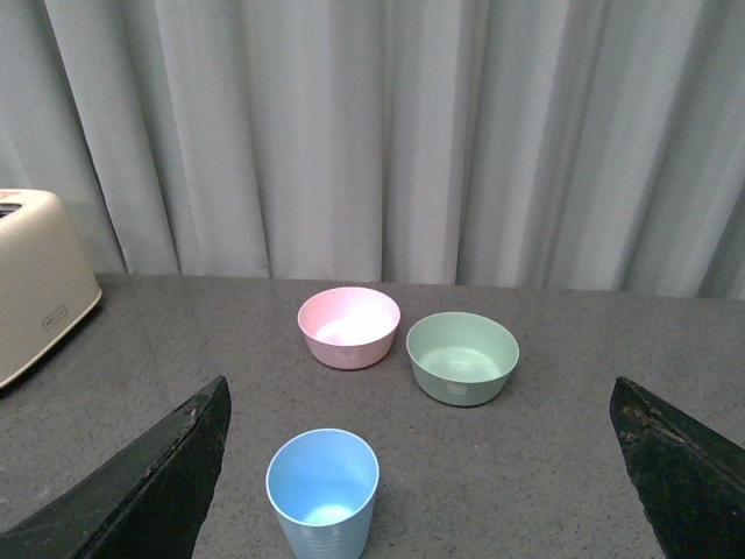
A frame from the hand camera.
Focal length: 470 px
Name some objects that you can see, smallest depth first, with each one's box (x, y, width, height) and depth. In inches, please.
light blue cup: [265, 429, 114, 130], 14.8 in
cream toaster: [0, 190, 101, 198], 21.3 in
green bowl: [406, 312, 113, 94], 21.5 in
gray curtain: [0, 0, 745, 298], 23.5 in
pink bowl: [298, 286, 102, 83], 23.6 in

